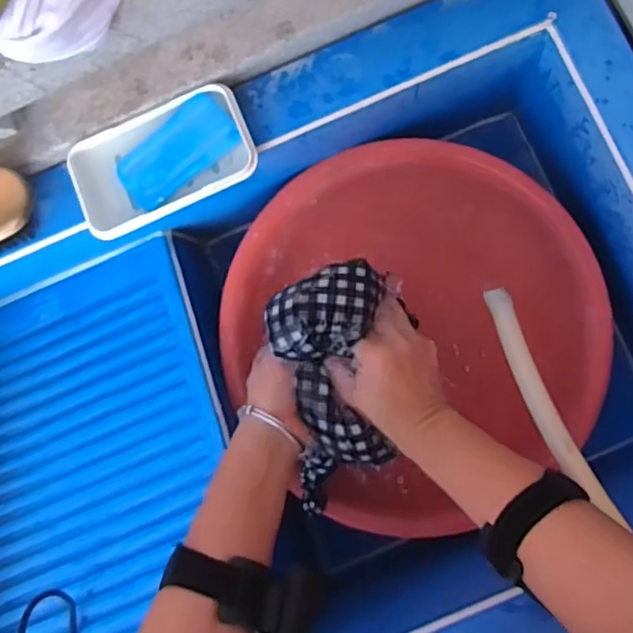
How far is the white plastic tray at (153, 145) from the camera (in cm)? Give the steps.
Opposite edges: (77, 200), (246, 124)
Actual size ≈ 15.5 cm
Apparent size = √((246 − 77)² + (200 − 124)²) = 185 px
Focal length ≈ 610 px
Distance from the camera = focal length × actual size ÷ apparent size = 610 × 15.5 ÷ 185 = 51.1 cm
